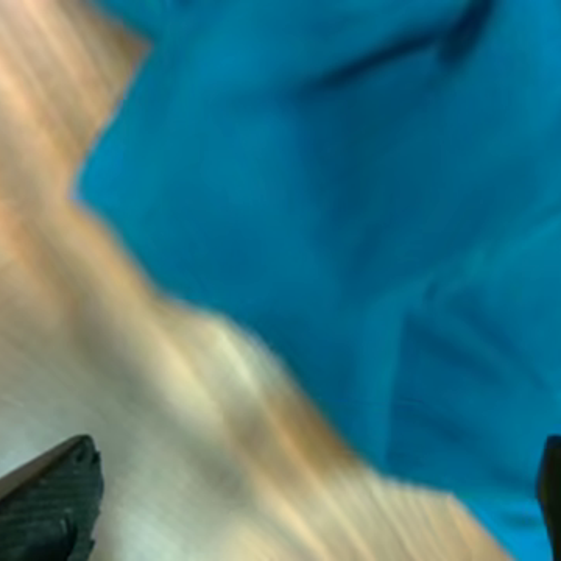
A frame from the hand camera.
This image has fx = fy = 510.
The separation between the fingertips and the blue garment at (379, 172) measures 177 mm.
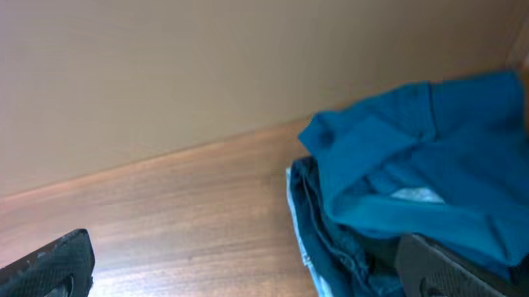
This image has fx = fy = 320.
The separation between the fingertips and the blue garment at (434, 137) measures 298 mm.
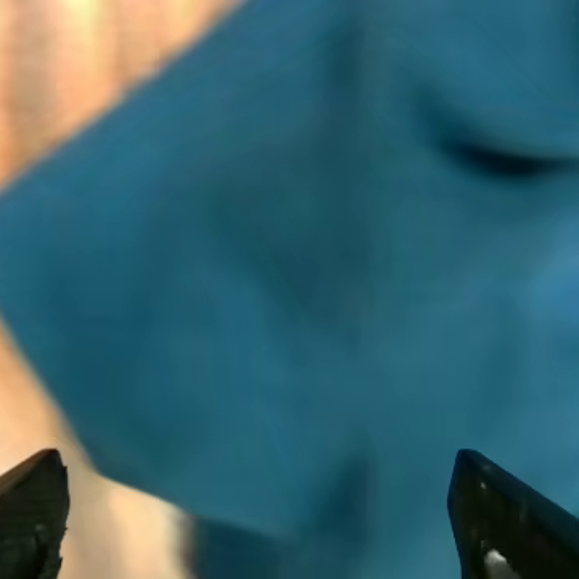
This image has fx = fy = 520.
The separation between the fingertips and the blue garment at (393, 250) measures 70 mm.
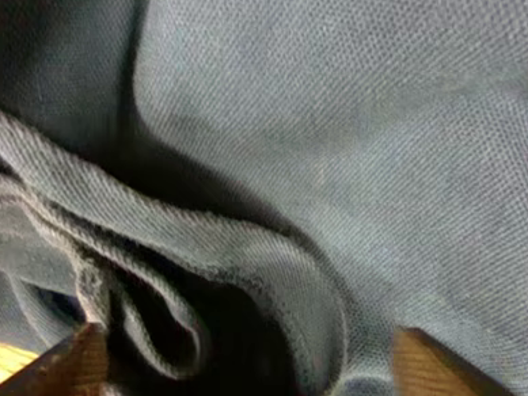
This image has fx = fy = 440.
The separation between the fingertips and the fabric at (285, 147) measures 46 mm.
